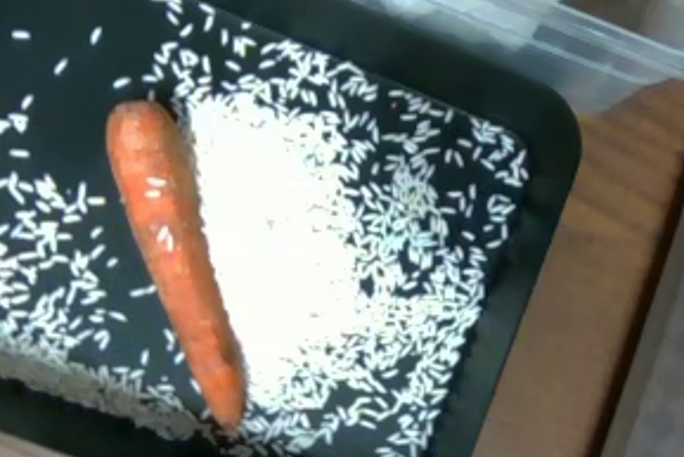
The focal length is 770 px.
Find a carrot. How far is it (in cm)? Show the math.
Position in the image: (145, 143)
Edges: (136, 102), (212, 413)
Apparent span = sqrt((212 - 136)**2 + (413 - 102)**2) = 320 px
Physical span ~ 12.0 cm
Distance = focal length * physical span / apparent span = 770 * 12.0 / 320 = 28.9 cm
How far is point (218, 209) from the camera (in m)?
0.311
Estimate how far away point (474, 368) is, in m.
0.313
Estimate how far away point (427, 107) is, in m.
0.327
